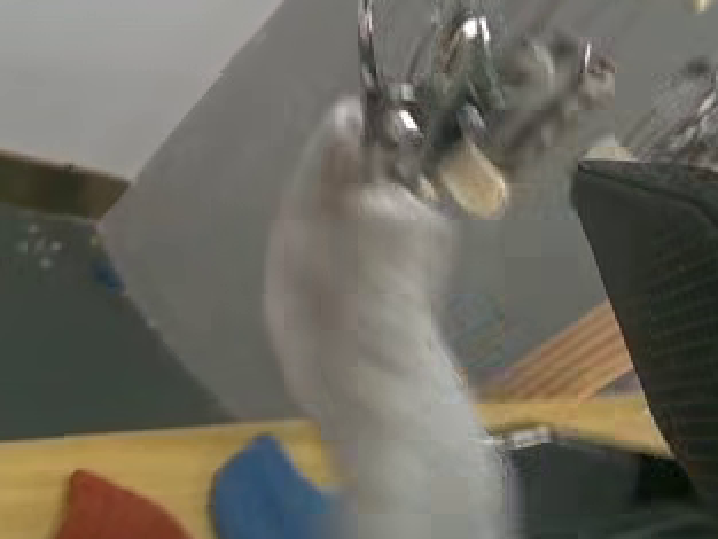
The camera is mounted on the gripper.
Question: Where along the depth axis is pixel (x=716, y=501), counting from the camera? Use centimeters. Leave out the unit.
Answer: 8.5

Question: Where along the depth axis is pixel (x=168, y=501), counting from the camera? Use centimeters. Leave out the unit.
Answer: 36.0

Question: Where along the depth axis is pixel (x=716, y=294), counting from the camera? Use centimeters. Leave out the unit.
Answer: 8.2

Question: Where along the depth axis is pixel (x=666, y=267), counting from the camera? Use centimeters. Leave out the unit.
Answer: 9.1

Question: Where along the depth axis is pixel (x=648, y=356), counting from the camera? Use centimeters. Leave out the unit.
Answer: 9.7

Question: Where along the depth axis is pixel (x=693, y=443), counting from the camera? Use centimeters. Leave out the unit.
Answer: 8.8

